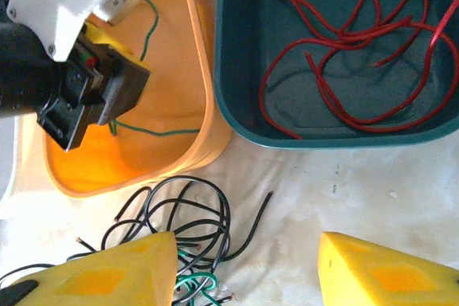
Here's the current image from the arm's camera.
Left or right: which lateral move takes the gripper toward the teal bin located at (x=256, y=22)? right
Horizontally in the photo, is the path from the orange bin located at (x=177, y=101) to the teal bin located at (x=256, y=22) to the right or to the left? right
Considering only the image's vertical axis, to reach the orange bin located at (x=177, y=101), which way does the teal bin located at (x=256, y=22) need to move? down
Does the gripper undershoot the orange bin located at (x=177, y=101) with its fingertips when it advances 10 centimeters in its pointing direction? yes
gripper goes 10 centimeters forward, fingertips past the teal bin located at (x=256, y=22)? no
